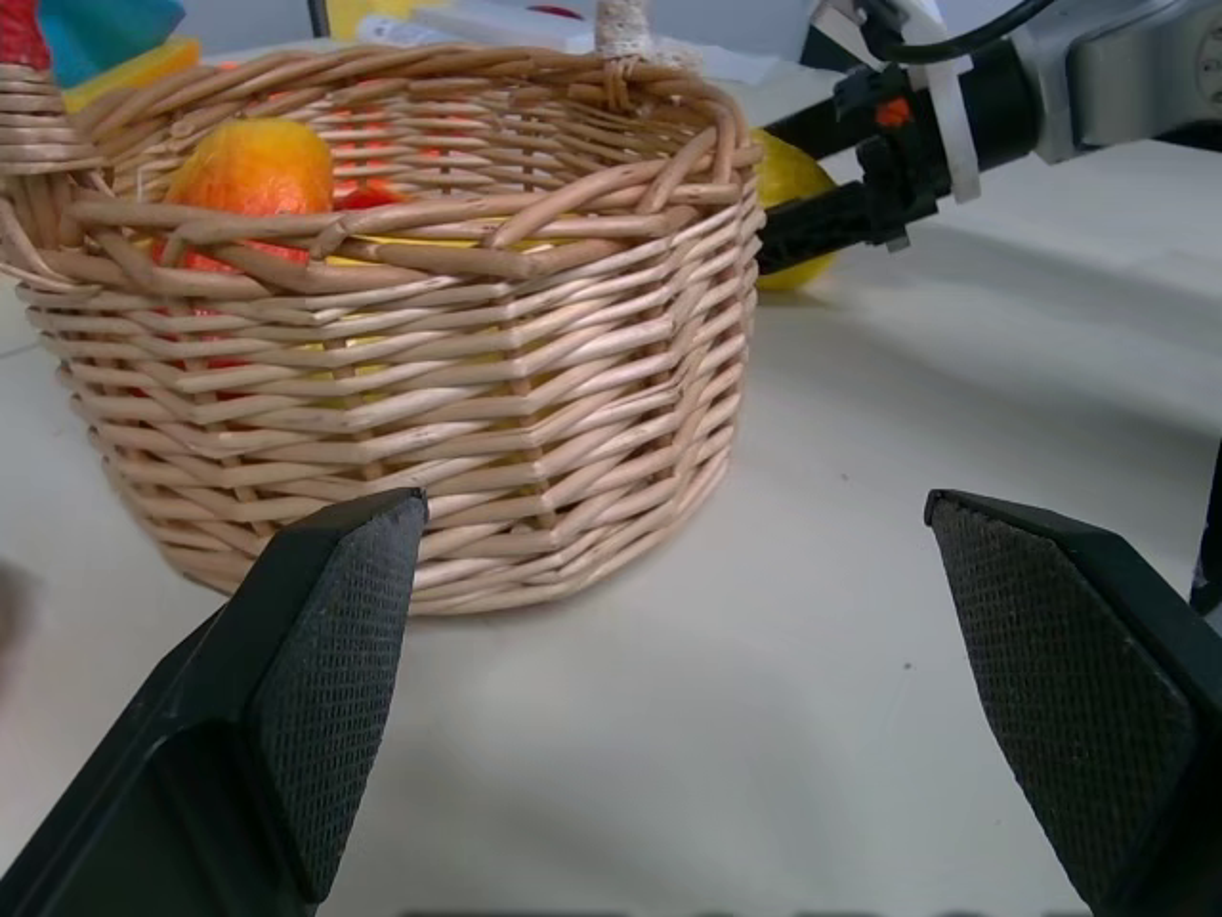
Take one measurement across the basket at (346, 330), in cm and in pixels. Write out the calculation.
True size ≈ 16.7 cm
Edges: (37, 330), (749, 330)
Apparent size = 749 − 37 = 712 px
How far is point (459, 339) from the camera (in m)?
0.148
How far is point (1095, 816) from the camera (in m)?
0.069
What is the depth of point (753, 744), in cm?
17.4
